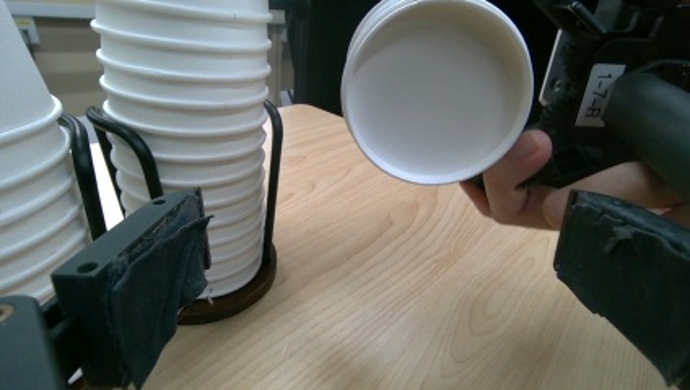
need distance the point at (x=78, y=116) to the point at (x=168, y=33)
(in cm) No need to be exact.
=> ~156 cm
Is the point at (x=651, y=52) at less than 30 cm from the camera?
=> yes
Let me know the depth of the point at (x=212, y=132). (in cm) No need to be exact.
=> ~18 cm
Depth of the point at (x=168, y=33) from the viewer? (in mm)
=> ~153 mm
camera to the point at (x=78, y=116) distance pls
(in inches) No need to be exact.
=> ~54 in
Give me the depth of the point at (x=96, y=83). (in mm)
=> ~1365 mm
